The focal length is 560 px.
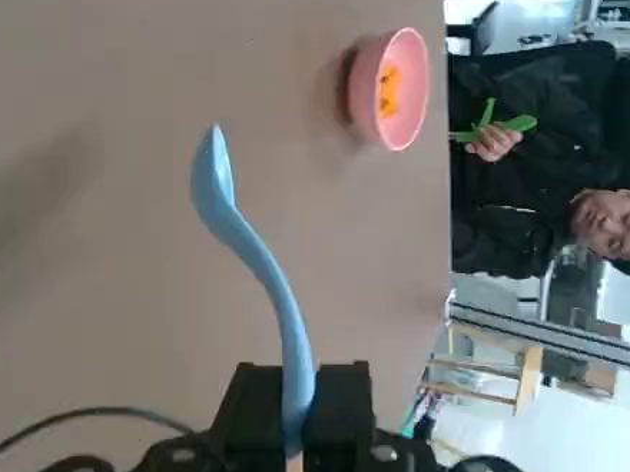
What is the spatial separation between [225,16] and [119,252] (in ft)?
0.66

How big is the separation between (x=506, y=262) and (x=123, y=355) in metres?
1.23

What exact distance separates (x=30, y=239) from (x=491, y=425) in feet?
12.99

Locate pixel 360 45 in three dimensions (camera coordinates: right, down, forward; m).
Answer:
(0.052, -0.220, 0.626)

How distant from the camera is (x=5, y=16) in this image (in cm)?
29.3

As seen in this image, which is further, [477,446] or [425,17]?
[477,446]

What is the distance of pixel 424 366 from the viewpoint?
42.65 inches

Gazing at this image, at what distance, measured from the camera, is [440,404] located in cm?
382.1

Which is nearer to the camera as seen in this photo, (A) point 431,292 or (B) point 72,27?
(B) point 72,27

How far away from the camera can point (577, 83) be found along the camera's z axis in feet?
4.74

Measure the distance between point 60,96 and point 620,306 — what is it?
19.927ft

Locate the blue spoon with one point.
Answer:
[252, 246]

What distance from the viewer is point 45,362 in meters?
0.36

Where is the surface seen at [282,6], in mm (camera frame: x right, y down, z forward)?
(-29, -206, 490)

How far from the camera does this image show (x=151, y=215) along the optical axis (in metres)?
0.41

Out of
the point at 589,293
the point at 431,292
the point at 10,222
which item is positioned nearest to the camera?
the point at 10,222

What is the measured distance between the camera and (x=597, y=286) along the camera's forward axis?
2.82m

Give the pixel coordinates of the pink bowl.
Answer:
(388, 90)

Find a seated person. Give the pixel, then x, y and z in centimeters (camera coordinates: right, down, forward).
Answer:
[550, 173], at (61.3, -16.2, 140.8)

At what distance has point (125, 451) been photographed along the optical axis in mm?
433
